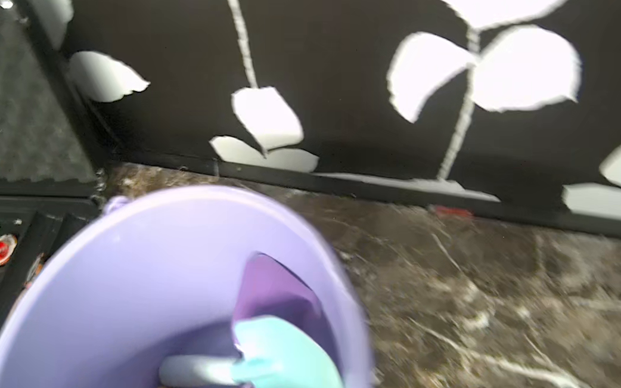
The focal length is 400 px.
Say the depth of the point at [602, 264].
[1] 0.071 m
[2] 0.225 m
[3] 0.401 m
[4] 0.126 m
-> 3
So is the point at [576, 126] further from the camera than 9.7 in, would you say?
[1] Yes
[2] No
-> 1
